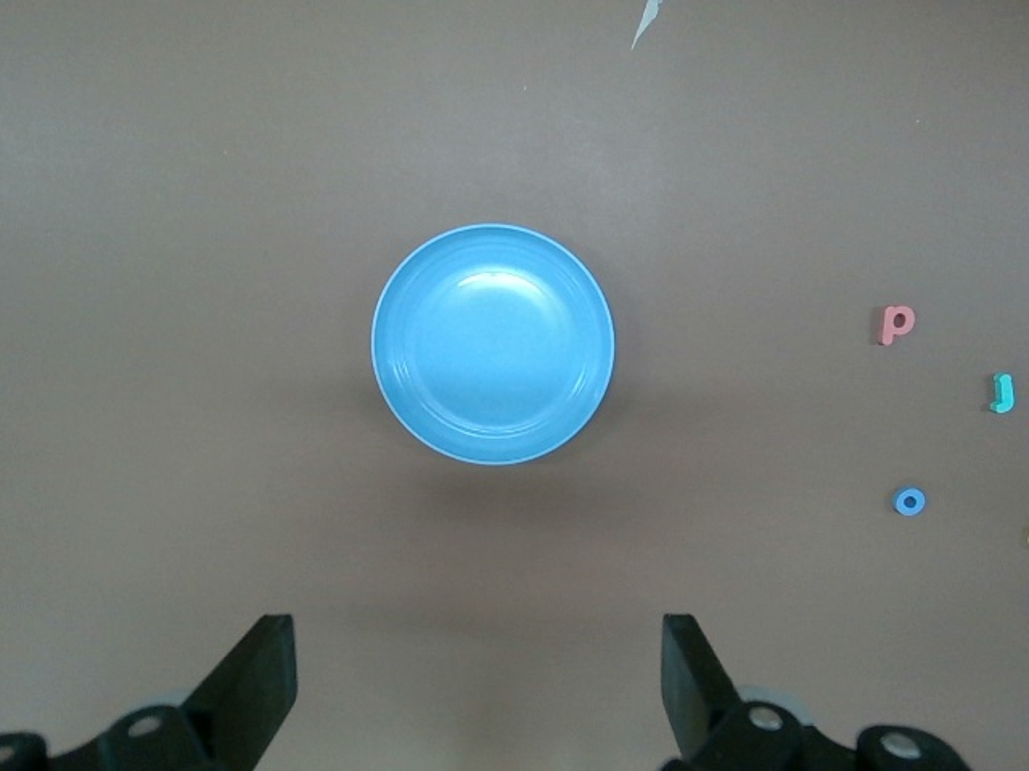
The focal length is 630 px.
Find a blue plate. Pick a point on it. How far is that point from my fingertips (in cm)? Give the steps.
Where the fingertips would meet: at (480, 627), depth: about 16.4 cm
Blue plate: at (491, 344), depth: about 52.5 cm
Ahead = object depth - fingertip depth = 52.5 - 16.4 = 36.1 cm
Right of the fingertips: about -1.3 cm
Down from the fingertips: about -10.3 cm
Straight-line distance = sqrt(ahead^2 + right^2 + down^2) = sqrt(36.1^2 + (-1.3)^2 + (-10.3)^2) = 37.6 cm
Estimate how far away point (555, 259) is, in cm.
50.0
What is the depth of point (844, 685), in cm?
58.4
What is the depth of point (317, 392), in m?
0.542
